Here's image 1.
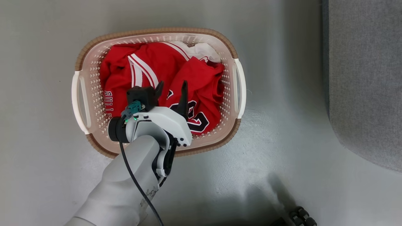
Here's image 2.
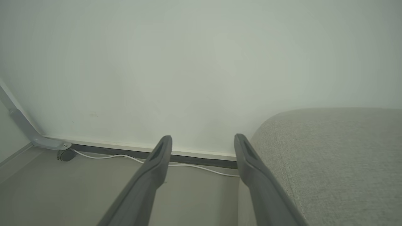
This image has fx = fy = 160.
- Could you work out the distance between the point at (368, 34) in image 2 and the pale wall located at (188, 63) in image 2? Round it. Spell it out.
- Sixteen inches
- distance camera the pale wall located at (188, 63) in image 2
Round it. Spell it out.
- Sixteen inches
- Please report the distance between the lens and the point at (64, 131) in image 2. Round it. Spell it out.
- Twenty-seven inches
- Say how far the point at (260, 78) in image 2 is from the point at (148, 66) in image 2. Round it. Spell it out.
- Twelve inches
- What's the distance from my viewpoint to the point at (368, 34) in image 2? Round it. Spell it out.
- Twelve inches
